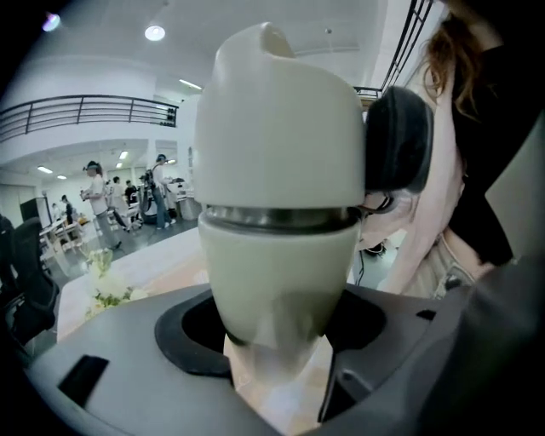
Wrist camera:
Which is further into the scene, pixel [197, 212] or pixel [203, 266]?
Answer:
pixel [197, 212]
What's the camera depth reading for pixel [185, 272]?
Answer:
roughly 304 millimeters
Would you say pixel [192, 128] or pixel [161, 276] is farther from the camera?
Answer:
pixel [192, 128]
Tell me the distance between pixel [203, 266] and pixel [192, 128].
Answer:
roughly 4024 millimeters
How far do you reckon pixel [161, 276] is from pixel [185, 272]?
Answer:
roughly 72 millimeters
